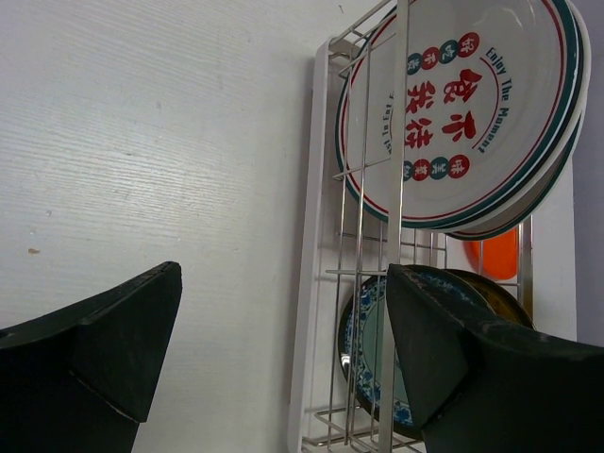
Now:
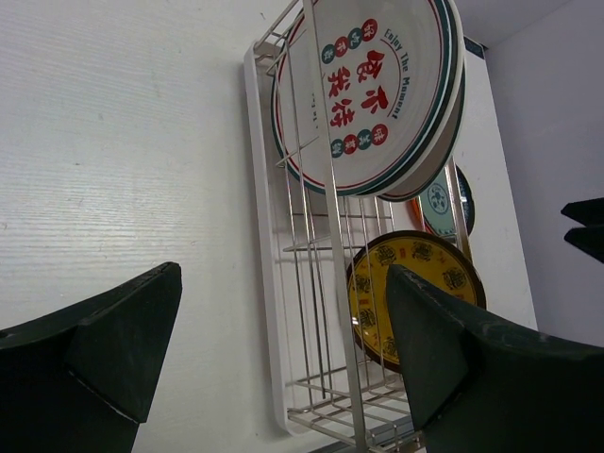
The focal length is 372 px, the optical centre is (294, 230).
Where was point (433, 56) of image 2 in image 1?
[547, 90]
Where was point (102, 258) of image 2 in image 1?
[141, 256]
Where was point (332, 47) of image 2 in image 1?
[419, 57]
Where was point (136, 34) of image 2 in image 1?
[206, 18]
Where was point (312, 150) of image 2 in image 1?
[378, 170]
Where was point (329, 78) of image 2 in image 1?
[409, 92]
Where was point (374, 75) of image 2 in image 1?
[464, 98]
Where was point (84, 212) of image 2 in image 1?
[129, 206]
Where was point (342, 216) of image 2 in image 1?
[393, 237]
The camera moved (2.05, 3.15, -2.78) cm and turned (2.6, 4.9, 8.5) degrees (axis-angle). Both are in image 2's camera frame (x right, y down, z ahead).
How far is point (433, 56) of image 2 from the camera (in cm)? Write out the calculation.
Match in image 1: (547, 90)
Lens distortion: small
Without the rotation = (547, 90) rotated by (-2.6, -4.9, -8.5) degrees = (479, 84)
Parallax in x = 479 - 433 = 46 px
Pixels from centre = 479 - 294 = 185 px
Depth = (focal length * move right - pixels from centre * move ahead) / parallax = (372 * 2.05 - 185 * (-2.78)) / 46 = (762.6 - (-514.3)) / 46 = 1276.9 / 46 = 27.8 cm
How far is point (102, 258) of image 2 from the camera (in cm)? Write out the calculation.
Match in image 1: (141, 256)
Lens distortion: small
Without the rotation = (141, 256) rotated by (-2.6, -4.9, -8.5) degrees = (109, 300)
Parallax in y = 300 - 258 = 42 px
Pixels from centre = 300 - 230 = 70 px
Depth = (focal length * move down - pixels from centre * move ahead) / parallax = (372 * 3.15 - 70 * (-2.78)) / 42 = (1171.8 - (-194.6)) / 42 = 1366.4 / 42 = 32.5 cm
